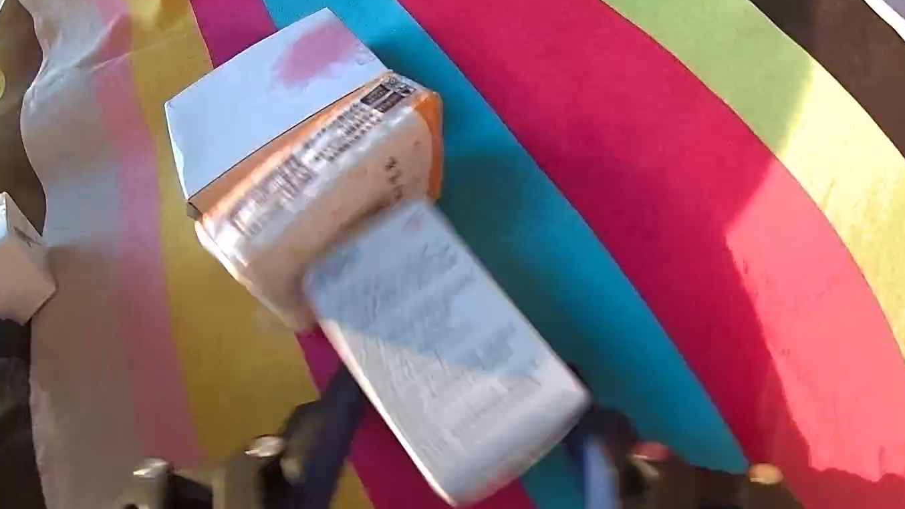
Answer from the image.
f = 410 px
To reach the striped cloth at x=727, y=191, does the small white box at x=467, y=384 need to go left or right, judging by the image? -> Right.
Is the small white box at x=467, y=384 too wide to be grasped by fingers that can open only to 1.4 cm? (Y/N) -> Y.
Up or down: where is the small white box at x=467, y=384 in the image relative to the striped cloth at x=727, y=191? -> Down.
